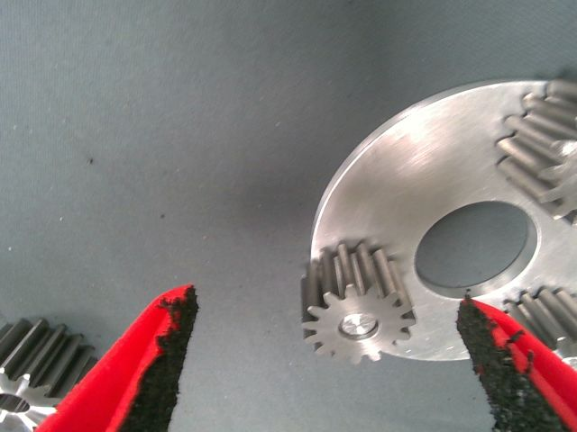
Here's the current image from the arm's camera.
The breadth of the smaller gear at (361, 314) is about 3.7 centimetres.
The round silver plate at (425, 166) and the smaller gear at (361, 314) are 5.9 centimetres apart.
